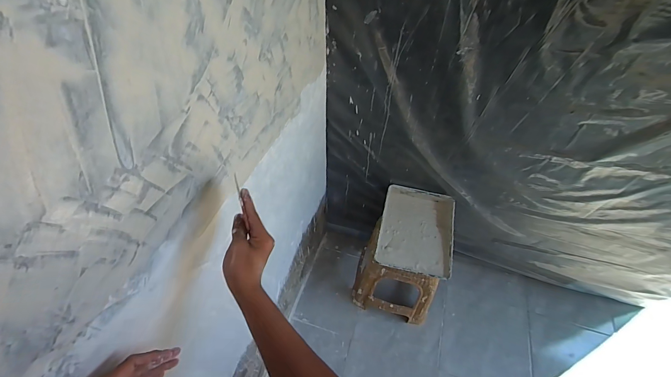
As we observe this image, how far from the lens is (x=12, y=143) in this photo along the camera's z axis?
242 mm

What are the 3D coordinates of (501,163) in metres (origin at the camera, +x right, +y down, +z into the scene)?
(0.566, -0.084, 0.997)

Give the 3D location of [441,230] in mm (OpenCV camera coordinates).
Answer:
(412, 161, 1143)

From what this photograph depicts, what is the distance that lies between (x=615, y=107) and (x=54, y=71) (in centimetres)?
109.8

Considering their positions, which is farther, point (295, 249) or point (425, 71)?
point (295, 249)

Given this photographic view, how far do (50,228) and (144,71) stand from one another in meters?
0.19

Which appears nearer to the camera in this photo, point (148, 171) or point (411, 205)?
point (148, 171)

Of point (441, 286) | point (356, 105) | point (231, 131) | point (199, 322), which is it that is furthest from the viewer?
point (441, 286)

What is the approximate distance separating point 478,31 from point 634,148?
22.74 inches

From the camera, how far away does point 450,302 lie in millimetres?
1406

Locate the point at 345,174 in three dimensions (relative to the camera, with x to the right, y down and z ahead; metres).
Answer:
(0.043, -0.059, 1.260)

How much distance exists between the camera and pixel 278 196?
32.74 inches

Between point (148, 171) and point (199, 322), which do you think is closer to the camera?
point (148, 171)

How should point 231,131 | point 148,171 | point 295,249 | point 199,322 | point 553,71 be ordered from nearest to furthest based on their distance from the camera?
point 148,171 → point 231,131 → point 199,322 → point 553,71 → point 295,249

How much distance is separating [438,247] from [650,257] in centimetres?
77.9

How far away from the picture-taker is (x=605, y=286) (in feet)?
3.94

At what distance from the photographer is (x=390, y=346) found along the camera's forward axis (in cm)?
131.2

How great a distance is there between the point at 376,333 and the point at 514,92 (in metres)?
1.11

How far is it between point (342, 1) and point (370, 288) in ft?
3.46

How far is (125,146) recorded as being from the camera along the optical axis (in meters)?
0.34

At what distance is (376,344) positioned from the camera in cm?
131.8

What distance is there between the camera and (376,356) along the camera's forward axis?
1.29m

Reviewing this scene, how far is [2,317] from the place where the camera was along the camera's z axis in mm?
268
